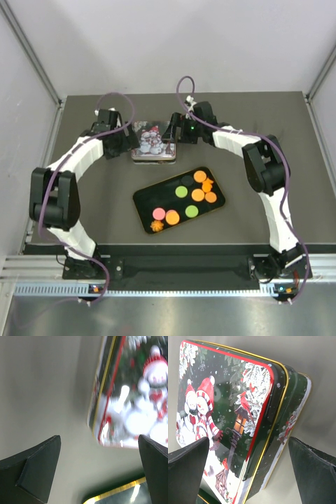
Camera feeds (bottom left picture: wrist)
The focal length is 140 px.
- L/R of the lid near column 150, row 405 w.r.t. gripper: right
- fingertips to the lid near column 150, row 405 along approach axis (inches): 2
